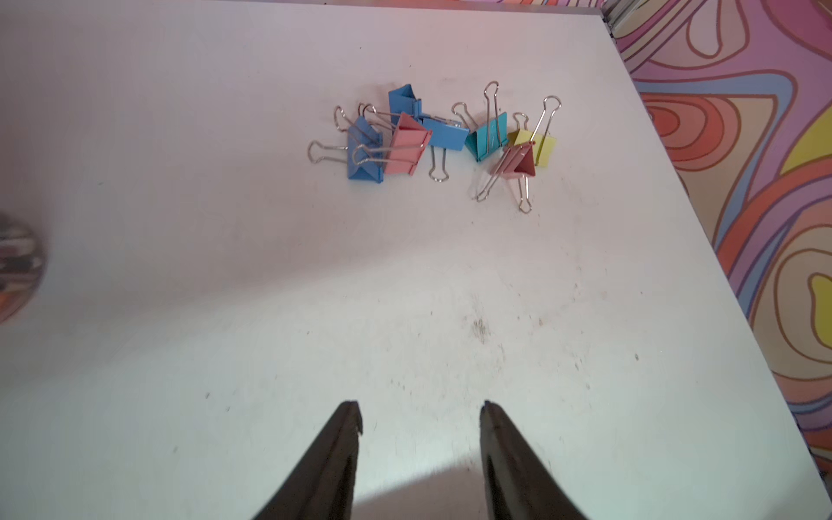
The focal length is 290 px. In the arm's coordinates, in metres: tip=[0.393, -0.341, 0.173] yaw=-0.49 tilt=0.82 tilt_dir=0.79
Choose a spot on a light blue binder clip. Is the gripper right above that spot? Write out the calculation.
Light blue binder clip: pixel (403, 100)
Spot straight below the gripper: (361, 380)
Offset right in the image ≈ 0.019 m
Offset up in the image ≈ 0.226 m
Image right, in the arm's axes = (cos(yaw), sin(yaw)) = (cos(-0.49), sin(-0.49)) = (0.882, -0.471)
Image up, in the arm's axes = (-sin(yaw), cos(yaw)) = (0.471, 0.882)
Move = offset right · image right + offset up · image up = 0.019 · (0.882, -0.471) + 0.226 · (0.471, 0.882) = (0.123, 0.190) m
Goal = tip + move = (0.393, -0.341) + (0.123, 0.190) = (0.516, -0.151) m
Length of the move = √(0.123² + 0.190²) = 0.226 m
Lined up (within 0.02 m)? 0.226 ≥ 0.02, so no
